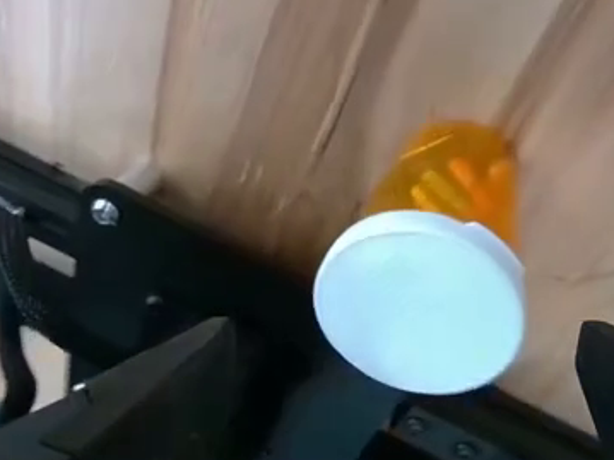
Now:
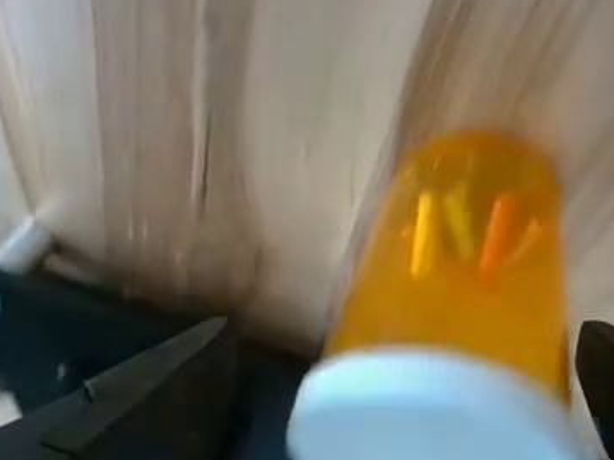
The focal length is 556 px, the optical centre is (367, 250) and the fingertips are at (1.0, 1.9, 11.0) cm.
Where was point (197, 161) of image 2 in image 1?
[330, 114]
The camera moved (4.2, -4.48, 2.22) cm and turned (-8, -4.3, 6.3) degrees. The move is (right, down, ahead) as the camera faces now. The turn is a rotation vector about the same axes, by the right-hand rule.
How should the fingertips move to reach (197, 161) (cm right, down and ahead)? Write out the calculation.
Match in image 1: (330, 114)
Lens distortion: small
Corrected for the turn = (330, 114) rotated by (8, 4.3, -6.3) degrees = (351, 32)
Shift in x = 351 - 197 = 154 px
Pixels from centre = 351 - 367 = -16 px
Depth = (focal length × move right - pixels from centre × move ahead) / shift = (556 × 4.2 - (-16) × 2.22) / 154 = (2335.2 - (-35.52)) / 154 = 2370.72 / 154 = 15.4 cm
Right of the camera = (x - centre x) × depth / focal length = (197 - 367) × 15.4 / 556 = -4.7 cm
Down from the camera = (y - centre y) × depth / focal length = (161 - 250) × 15.4 / 556 = -2.5 cm
From the fingertips = (right, down, depth) - fingertips = (-4.7, -2.5, 15.4) - (1.0, 1.9, 11.0) = (-5.7, -4.4, 4.4) cm
Between the fingers? no
